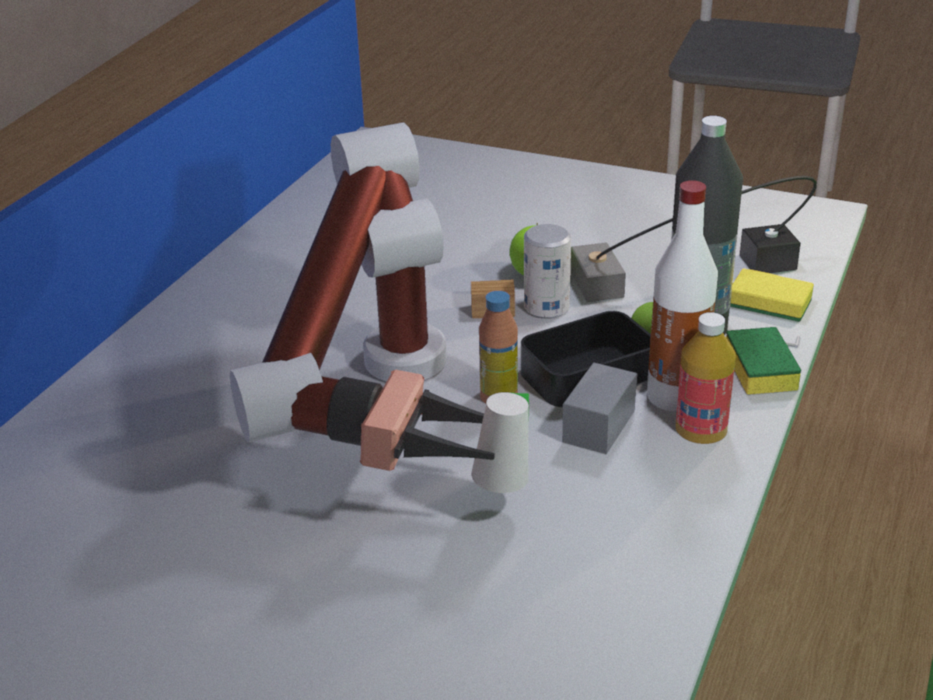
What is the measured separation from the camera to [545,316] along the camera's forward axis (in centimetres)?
183.1

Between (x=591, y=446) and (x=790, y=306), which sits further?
(x=790, y=306)

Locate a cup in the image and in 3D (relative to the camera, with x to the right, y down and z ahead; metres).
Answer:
(504, 443), at (0.043, 0.104, 1.414)

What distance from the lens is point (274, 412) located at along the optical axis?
4.743 feet

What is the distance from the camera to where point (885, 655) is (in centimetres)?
215.9

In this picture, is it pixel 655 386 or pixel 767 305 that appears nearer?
pixel 655 386

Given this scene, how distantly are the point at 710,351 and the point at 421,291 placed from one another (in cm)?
38.8

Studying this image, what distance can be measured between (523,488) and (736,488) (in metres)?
0.25

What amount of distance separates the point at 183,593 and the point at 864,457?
1654mm

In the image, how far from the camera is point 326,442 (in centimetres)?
160.4

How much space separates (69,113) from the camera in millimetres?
4226

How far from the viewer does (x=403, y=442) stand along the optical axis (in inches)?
55.71

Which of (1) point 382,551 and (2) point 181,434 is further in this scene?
(2) point 181,434

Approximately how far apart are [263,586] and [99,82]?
344.3 cm

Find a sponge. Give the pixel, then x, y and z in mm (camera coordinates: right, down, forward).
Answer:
[771, 295], at (434, -78, 1820)

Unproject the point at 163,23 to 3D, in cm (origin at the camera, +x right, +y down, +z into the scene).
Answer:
(-117.0, -126.1, 494.3)

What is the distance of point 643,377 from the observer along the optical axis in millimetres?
1694

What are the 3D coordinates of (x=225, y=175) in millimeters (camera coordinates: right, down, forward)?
(-381, -276, 2024)

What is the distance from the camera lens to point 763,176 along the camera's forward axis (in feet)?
12.14
